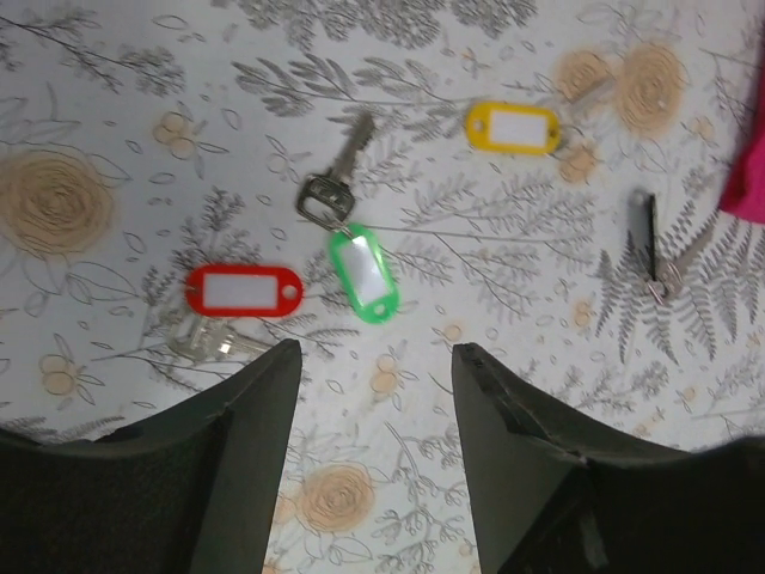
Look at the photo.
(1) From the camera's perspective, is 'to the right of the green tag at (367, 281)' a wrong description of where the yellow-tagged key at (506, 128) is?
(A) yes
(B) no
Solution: B
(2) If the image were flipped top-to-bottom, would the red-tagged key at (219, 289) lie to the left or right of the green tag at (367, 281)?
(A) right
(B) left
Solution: B
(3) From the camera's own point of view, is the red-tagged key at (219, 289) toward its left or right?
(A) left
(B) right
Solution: A
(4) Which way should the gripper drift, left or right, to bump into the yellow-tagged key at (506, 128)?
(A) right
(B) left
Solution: A
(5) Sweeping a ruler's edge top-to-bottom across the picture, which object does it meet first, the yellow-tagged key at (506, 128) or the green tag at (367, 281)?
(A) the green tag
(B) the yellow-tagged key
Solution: B
